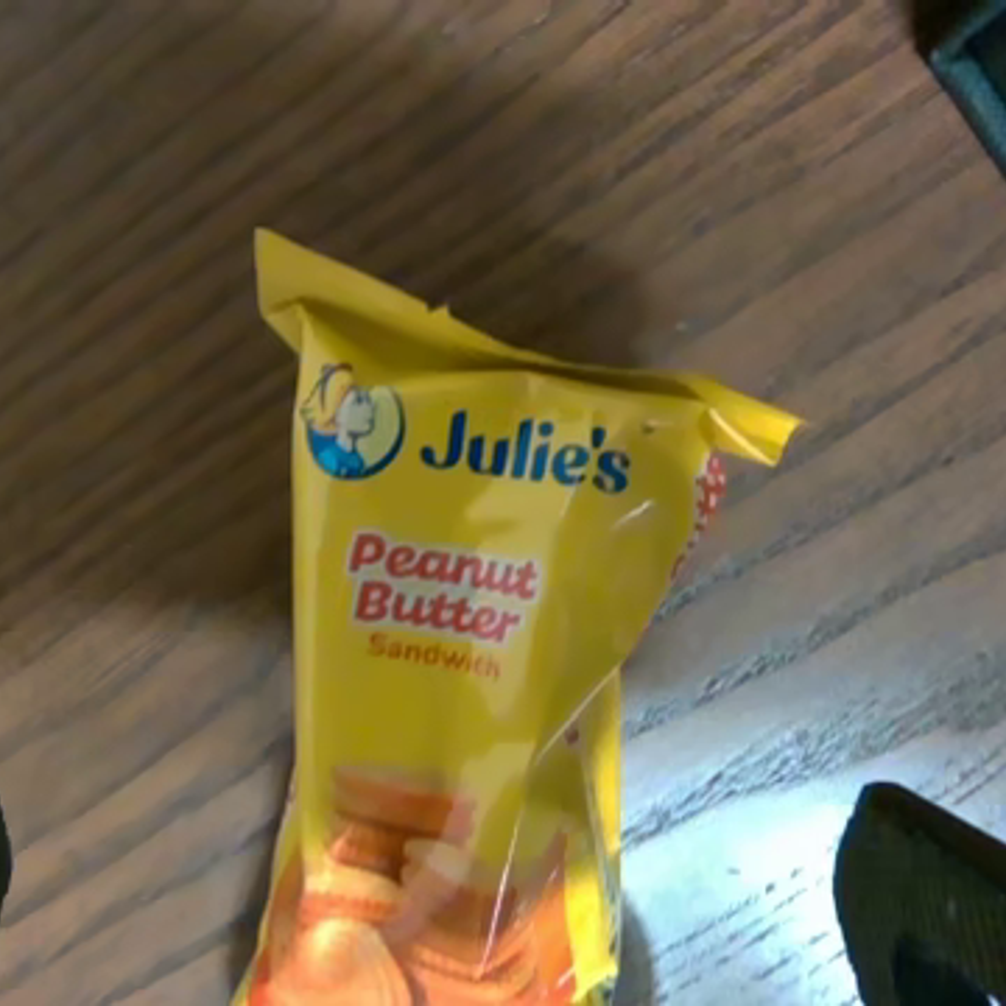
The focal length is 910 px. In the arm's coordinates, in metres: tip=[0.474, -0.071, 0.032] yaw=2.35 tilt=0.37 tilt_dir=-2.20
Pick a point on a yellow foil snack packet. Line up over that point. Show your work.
Yellow foil snack packet: pixel (504, 473)
Going straight down, the gripper lands at: (411, 794)
Offset right in the image ≈ 0.010 m
Offset up in the image ≈ 0.037 m
Image right, in the arm's axes = (cos(yaw), sin(yaw)) = (cos(2.35), sin(2.35)) = (-0.703, 0.711)
Image up, in the arm's axes = (-sin(yaw), cos(yaw)) = (-0.711, -0.703)
Move = offset right * image right + offset up * image up = 0.010 * (-0.703, 0.711) + 0.037 * (-0.711, -0.703) = (-0.033, -0.019) m
Goal = tip + move = (0.474, -0.071) + (-0.033, -0.019) = (0.441, -0.090) m
Distance to move = sqrt((-0.033)^2 + (-0.019)^2) = 0.038 m
Lined up before moving (within 0.02 m)? 0.038 >= 0.02, so no
